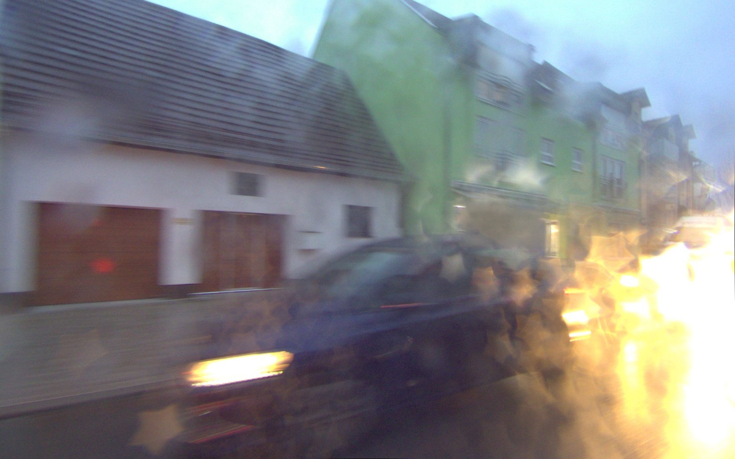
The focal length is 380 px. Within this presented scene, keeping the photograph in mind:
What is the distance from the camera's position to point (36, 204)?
7.78 meters

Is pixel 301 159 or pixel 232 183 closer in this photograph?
pixel 232 183

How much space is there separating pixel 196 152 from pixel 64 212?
9.81 feet

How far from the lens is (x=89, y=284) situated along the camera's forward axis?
8295 mm

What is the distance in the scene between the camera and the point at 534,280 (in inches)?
155

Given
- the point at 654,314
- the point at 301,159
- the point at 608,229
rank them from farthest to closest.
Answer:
the point at 608,229 > the point at 301,159 > the point at 654,314

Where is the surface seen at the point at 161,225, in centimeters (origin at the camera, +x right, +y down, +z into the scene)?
(-504, -15, 912)

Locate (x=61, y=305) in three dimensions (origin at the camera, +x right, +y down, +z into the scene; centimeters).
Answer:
(-649, 147, 793)

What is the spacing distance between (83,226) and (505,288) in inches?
350

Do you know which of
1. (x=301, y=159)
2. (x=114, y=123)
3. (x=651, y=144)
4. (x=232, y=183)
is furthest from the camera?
(x=651, y=144)

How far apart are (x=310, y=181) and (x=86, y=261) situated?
5.76 m

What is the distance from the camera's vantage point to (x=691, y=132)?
3119 cm

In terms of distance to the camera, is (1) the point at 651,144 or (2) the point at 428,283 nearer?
(2) the point at 428,283

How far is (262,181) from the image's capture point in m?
10.4

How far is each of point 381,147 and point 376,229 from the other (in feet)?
10.7

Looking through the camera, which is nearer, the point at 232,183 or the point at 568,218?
the point at 232,183

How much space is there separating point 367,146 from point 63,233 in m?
9.03

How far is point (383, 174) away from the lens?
13.0 m

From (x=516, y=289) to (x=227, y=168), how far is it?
326 inches

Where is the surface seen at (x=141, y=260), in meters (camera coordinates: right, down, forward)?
(-5.41, 0.65, 8.94)

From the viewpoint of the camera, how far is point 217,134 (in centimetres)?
969

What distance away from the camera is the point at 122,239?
8.71m

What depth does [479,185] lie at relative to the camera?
44.7 ft
